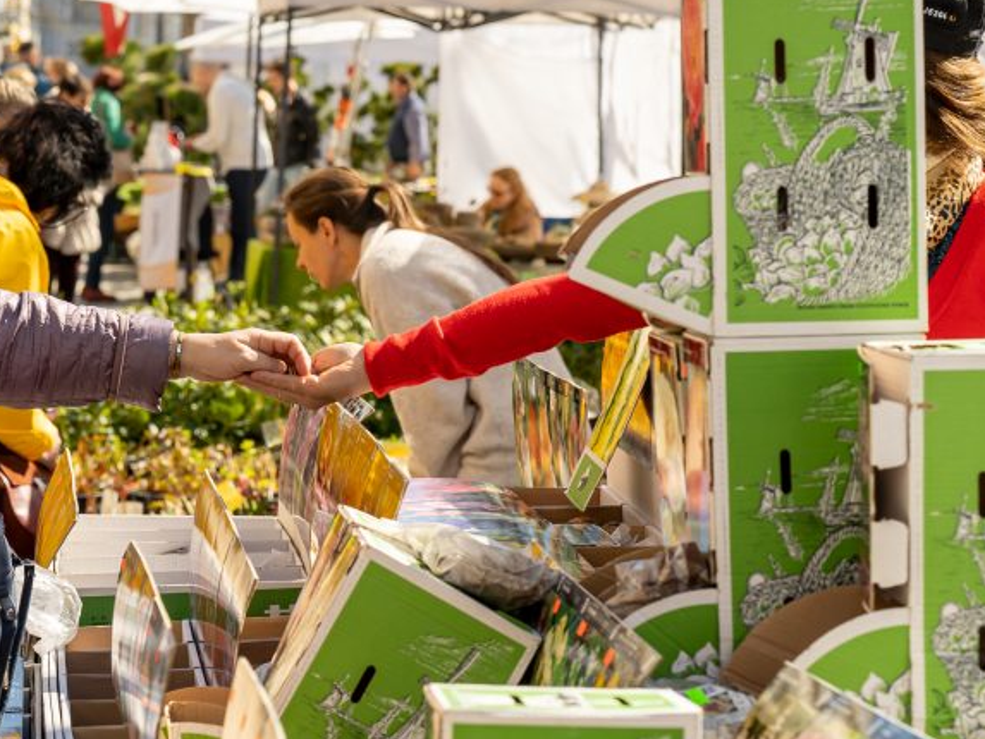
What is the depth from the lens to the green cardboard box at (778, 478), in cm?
229.9
